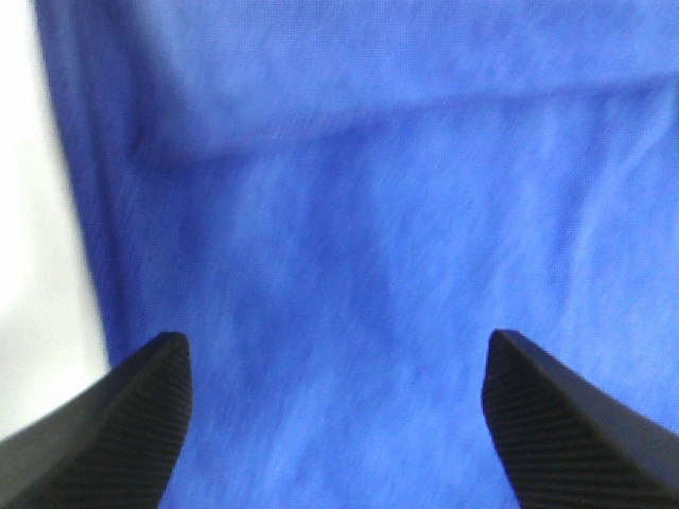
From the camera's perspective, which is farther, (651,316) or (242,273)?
(651,316)

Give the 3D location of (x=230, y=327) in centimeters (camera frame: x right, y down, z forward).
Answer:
(-3.3, 2.9, 16.1)

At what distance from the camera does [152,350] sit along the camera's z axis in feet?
0.342

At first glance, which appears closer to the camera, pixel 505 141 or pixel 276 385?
pixel 276 385

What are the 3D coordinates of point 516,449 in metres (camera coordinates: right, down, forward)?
(0.035, 0.043, 0.105)

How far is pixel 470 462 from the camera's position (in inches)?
7.96

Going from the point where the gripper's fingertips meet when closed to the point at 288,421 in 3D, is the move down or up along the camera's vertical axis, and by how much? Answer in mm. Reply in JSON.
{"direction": "down", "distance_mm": 29}

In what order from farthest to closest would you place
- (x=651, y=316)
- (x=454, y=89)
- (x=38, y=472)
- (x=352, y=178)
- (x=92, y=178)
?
(x=651, y=316), (x=454, y=89), (x=352, y=178), (x=92, y=178), (x=38, y=472)

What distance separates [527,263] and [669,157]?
119 millimetres

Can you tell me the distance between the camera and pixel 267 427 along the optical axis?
0.165m

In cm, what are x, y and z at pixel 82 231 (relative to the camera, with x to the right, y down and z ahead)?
(-7.1, 0.0, 14.7)

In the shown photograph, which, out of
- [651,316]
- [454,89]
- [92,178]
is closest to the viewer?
[92,178]

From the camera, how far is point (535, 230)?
228mm

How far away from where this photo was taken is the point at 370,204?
0.618ft

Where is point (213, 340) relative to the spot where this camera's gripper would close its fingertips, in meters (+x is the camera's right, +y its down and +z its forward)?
(-0.037, 0.001, 0.038)

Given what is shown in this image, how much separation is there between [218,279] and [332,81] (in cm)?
8.0

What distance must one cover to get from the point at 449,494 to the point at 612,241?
5.51 inches

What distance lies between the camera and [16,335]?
0.139 meters

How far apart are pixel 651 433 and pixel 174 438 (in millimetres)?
86

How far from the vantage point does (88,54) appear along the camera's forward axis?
0.150 m

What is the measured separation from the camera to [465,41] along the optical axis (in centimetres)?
21.4

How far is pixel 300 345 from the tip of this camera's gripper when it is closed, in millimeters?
53

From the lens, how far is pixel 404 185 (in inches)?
7.71

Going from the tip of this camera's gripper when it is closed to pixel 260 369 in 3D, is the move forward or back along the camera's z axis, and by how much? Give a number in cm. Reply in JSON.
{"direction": "forward", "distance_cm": 4.4}

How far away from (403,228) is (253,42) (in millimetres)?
83

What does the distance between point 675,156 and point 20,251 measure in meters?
0.300

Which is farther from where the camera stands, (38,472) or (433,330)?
(433,330)
